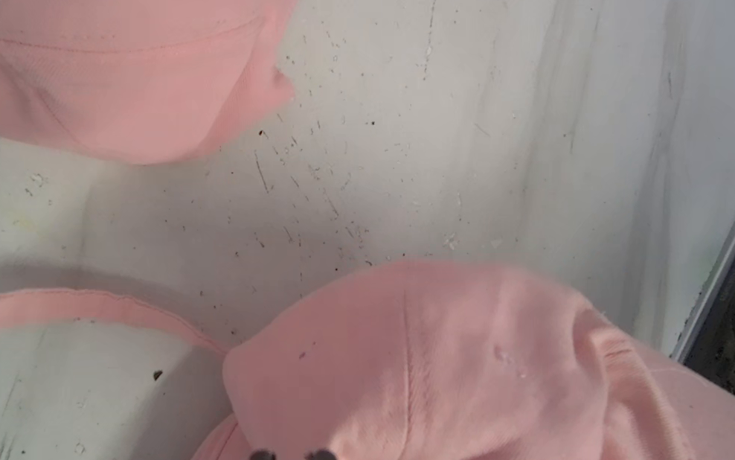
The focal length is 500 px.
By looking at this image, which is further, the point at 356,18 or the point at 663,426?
the point at 356,18

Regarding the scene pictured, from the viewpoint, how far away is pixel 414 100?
309 mm

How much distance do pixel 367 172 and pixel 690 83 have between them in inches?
13.16

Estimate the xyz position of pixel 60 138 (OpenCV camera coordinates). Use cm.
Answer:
(-12.0, -3.3, 17.9)

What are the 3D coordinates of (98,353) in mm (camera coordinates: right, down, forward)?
(-122, 52, 215)

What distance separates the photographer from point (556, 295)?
20.3 cm

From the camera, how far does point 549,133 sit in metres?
0.37

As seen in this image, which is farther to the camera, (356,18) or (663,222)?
(663,222)

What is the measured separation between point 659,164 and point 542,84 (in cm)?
13.7

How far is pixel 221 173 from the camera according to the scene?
245mm

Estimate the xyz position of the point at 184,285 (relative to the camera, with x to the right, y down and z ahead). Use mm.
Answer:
(-90, 25, 235)

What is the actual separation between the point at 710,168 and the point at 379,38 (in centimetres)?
34.0

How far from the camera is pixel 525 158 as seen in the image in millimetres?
357

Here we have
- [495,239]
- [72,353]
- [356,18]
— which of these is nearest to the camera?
[72,353]

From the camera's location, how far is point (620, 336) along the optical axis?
0.21 meters

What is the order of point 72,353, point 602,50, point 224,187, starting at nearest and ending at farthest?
point 72,353 → point 224,187 → point 602,50

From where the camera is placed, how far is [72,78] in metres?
0.16

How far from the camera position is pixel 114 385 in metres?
0.22

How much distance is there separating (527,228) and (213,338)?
220 mm

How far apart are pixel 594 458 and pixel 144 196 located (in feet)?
0.67

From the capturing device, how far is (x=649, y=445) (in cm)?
21.0

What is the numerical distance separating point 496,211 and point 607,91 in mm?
145

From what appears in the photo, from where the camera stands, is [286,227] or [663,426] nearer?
[663,426]
